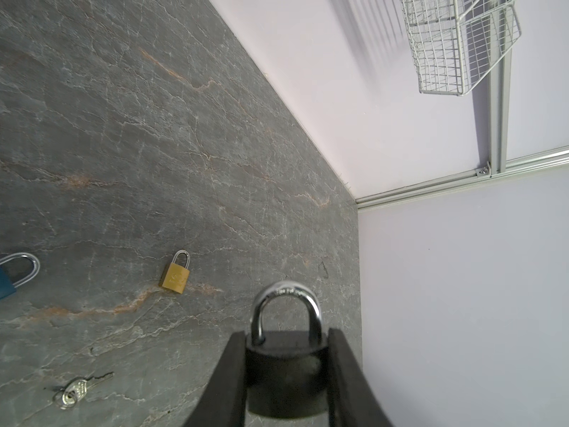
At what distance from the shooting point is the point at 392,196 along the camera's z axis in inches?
32.41

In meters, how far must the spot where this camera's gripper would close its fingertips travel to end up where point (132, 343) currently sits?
0.194

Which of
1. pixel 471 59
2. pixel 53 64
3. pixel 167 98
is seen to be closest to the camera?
pixel 53 64

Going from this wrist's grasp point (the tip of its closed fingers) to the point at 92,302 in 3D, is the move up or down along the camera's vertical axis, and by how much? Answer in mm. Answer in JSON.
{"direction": "down", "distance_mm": 20}

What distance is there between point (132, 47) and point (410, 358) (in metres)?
0.794

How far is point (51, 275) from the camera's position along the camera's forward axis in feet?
0.599

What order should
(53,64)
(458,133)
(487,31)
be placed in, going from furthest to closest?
(458,133)
(487,31)
(53,64)

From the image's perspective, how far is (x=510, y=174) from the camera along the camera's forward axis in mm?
656

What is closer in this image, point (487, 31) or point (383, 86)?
point (487, 31)

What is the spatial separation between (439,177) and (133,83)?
81.6cm

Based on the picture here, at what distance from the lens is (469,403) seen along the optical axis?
53.1 cm

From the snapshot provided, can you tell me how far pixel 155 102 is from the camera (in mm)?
280

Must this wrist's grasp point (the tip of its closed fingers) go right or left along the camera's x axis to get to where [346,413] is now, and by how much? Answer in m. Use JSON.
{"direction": "right", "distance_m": 0.017}

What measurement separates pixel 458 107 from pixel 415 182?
265mm

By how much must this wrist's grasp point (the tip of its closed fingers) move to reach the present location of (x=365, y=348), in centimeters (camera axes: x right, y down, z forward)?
(22.5, 29.9, 57.7)

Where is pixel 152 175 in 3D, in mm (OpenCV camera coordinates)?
(-145, -39, 261)

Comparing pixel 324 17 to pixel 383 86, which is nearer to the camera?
pixel 324 17

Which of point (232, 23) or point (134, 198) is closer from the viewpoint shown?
point (134, 198)

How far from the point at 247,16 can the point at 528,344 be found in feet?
2.785

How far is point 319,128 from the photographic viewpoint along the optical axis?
0.633 meters

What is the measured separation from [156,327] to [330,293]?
395 mm

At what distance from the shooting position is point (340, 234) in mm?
667

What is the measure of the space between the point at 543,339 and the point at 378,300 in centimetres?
33.4

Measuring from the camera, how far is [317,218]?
22.52 inches

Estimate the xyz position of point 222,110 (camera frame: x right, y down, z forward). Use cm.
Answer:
(-9.7, -15.1, 37.1)

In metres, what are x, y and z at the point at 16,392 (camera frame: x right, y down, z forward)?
(-0.179, 0.112, 0.160)

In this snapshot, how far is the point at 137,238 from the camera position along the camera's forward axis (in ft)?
0.780
